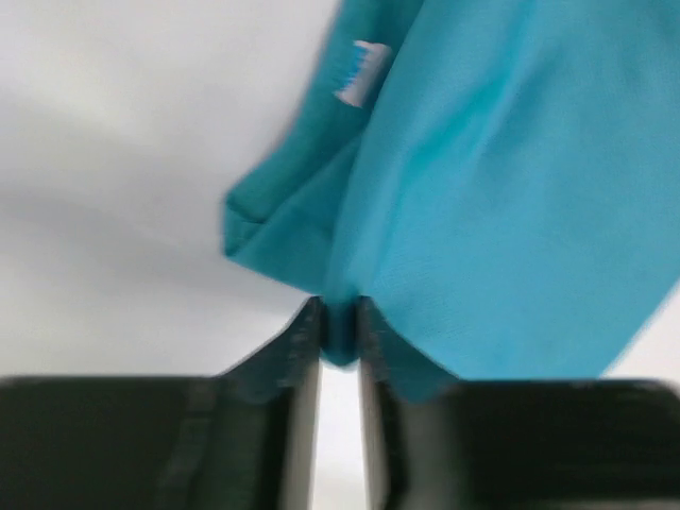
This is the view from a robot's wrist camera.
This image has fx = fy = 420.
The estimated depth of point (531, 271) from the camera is 8.5 inches.
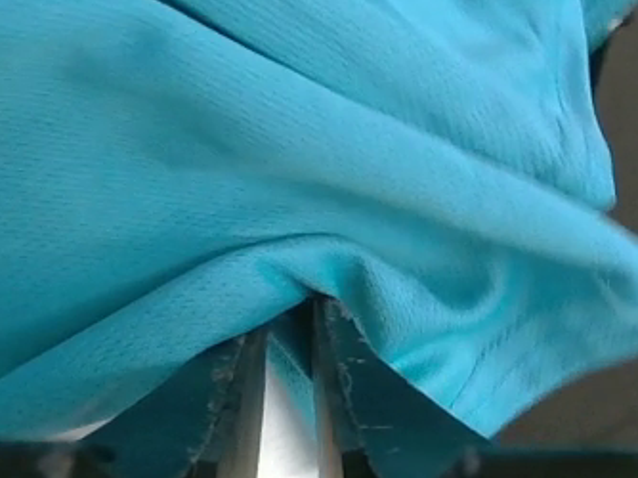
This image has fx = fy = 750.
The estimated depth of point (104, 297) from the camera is 4.9 inches.
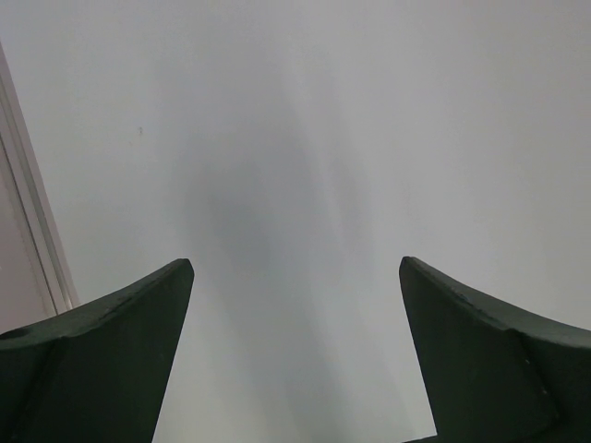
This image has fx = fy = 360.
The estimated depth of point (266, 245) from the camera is 12.2 inches.
